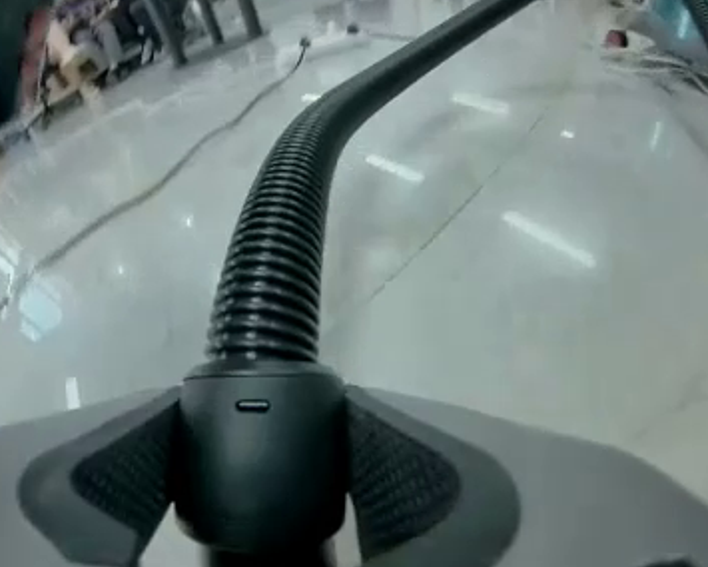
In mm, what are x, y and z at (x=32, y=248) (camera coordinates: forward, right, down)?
(347, -578, -47)

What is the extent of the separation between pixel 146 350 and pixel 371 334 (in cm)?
19.8

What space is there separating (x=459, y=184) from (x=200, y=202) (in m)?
0.312

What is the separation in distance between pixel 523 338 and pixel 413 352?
7.8 centimetres

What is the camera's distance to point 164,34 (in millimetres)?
954

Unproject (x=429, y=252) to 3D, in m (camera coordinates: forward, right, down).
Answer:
(0.263, 0.065, -0.025)

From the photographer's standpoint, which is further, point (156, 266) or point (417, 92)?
point (417, 92)

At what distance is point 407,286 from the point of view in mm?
247

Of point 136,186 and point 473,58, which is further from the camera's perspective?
point 473,58

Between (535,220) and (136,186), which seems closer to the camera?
(535,220)

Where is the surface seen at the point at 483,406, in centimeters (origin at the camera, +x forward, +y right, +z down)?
(19.2, 8.4, 7.8)

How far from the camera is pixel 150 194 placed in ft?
1.245

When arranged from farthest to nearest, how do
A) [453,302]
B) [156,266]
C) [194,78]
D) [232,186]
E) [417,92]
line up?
[194,78], [417,92], [232,186], [156,266], [453,302]

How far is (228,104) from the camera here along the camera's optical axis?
0.552m

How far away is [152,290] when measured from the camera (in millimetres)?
268

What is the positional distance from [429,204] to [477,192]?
0.052 metres

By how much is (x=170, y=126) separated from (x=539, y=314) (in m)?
0.739

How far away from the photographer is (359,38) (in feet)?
2.157

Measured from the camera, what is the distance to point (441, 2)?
0.971 metres

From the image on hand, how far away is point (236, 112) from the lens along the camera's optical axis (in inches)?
20.20

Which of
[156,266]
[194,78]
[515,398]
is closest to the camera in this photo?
[515,398]

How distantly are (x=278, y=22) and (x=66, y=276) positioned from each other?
183.2 cm

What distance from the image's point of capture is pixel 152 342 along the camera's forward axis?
0.233 meters
